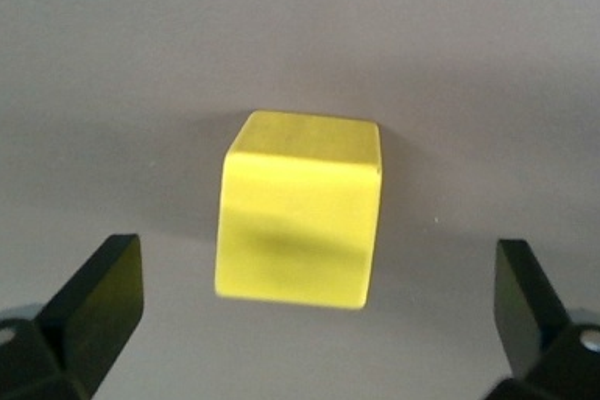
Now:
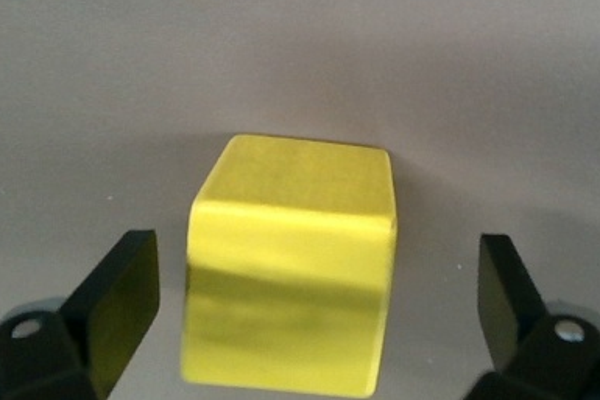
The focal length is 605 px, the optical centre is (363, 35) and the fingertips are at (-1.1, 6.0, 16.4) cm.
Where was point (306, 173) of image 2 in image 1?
[311, 136]
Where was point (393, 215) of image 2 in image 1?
[379, 165]
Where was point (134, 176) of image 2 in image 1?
[173, 145]
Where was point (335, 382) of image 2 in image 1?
[334, 295]
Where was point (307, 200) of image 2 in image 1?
[312, 153]
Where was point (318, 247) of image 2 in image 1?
[320, 187]
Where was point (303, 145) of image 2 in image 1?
[309, 118]
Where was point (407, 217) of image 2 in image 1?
[394, 178]
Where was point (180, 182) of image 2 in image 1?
[209, 150]
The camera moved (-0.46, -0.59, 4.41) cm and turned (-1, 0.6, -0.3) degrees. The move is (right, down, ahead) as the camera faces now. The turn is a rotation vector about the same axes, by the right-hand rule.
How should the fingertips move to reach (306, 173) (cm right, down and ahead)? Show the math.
Same point in image 1: (311, 136)
Lens distortion: small
With the camera's turn undone = (311, 136) rotated by (1, -0.6, 0.3) degrees = (304, 125)
Disparity in y = 125 − 173 = -48 px
Pixels from centre = 125 − 35 = 90 px
Depth = (focal length × move down − pixels from centre × move ahead) ÷ disparity = (605 × (-0.59) − 90 × 4.41) ÷ (-48) = (-356.95 − 396.9) ÷ (-48) = -753.85 ÷ (-48) = 15.7 cm
Right of the camera = (x − centre x) × depth ÷ focal length = (306 − 363) × 15.7 ÷ 605 = -1.5 cm
Down from the camera = (y − centre y) × depth ÷ focal length = (173 − 35) × 15.7 ÷ 605 = 3.6 cm
From the fingertips = (right, down, depth) − fingertips = (-1.5, 3.6, 15.7) − (-1.1, 6.0, 16.4) = (-0.4, -2.4, -0.7) cm
Between the fingers? no
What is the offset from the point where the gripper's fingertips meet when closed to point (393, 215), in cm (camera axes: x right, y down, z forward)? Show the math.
Same point in image 1: (379, 165)
Lens distortion: small
With the camera's turn undone = (379, 165) rotated by (1, -0.6, 0.3) degrees = (372, 154)
Disparity in y = 154 − 215 = -61 px
Pixels from centre = 154 − 35 = 119 px
Depth = (focal length × move down − pixels from centre × move ahead) ÷ disparity = (605 × (-0.59) − 119 × 4.41) ÷ (-61) = (-356.95 − 524.79) ÷ (-61) = -881.74 ÷ (-61) = 14.5 cm
Right of the camera = (x − centre x) × depth ÷ focal length = (393 − 363) × 14.5 ÷ 605 = 0.7 cm
Down from the camera = (y − centre y) × depth ÷ focal length = (215 − 35) × 14.5 ÷ 605 = 4.3 cm
From the fingertips = (right, down, depth) − fingertips = (0.7, 4.3, 14.5) − (-1.1, 6.0, 16.4) = (1.8, -1.7, -1.9) cm
Between the fingers? no
